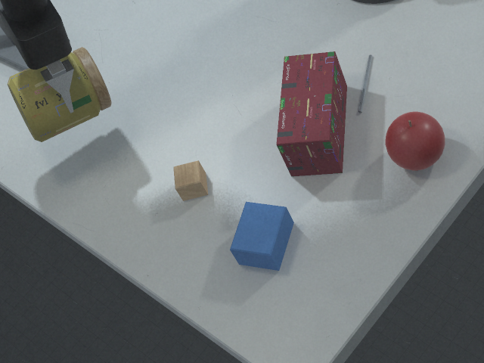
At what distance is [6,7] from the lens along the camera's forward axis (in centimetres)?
118.6

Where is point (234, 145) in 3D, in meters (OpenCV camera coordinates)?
(-0.009, -0.044, 1.363)

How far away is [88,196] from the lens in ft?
4.548

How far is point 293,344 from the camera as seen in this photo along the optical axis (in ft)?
3.950

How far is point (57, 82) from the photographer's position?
122.9 cm

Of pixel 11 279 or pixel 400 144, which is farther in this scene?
pixel 11 279

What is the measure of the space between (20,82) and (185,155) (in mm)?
223

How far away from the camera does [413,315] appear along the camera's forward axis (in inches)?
80.88

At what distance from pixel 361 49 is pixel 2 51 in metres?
0.503

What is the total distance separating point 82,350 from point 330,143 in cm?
112.0

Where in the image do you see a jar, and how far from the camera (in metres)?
[51,104], 1.283 metres

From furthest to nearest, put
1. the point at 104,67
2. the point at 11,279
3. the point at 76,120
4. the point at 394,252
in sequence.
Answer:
1. the point at 11,279
2. the point at 104,67
3. the point at 76,120
4. the point at 394,252

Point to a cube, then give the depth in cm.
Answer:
(190,181), 131.5 cm

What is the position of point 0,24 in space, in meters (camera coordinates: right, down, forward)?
(-0.326, -0.212, 1.501)

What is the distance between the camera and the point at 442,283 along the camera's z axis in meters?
2.071

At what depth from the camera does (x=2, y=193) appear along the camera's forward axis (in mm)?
2480

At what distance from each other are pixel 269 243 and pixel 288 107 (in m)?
0.163

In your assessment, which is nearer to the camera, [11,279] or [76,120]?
[76,120]

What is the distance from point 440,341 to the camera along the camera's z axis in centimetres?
201.4
